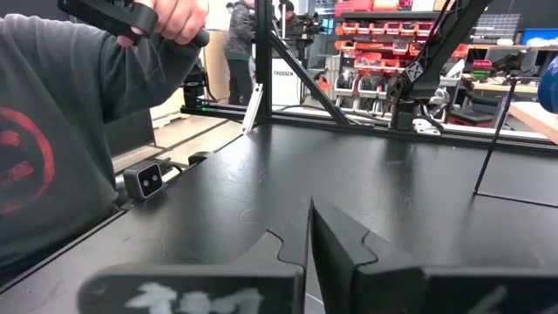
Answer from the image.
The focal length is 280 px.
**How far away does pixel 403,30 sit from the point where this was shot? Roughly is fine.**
Pixel 403,30 sits about 221 centimeters away.

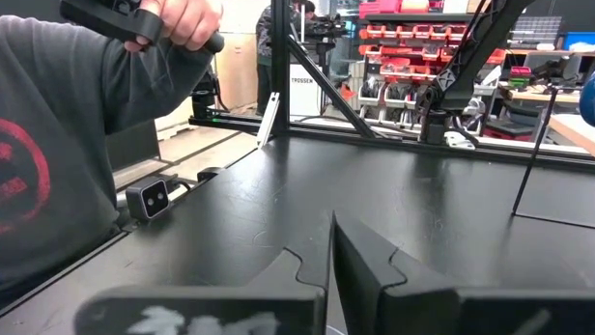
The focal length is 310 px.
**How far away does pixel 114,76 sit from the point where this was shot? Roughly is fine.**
Pixel 114,76 sits about 45 centimeters away.

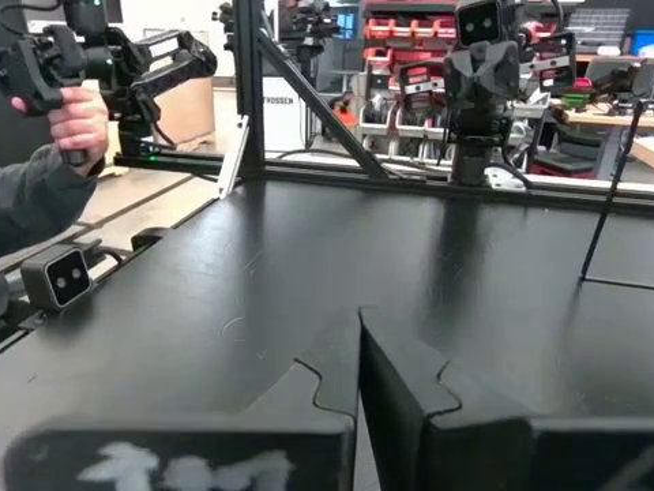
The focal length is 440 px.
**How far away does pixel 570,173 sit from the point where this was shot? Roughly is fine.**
Pixel 570,173 sits about 310 centimeters away.

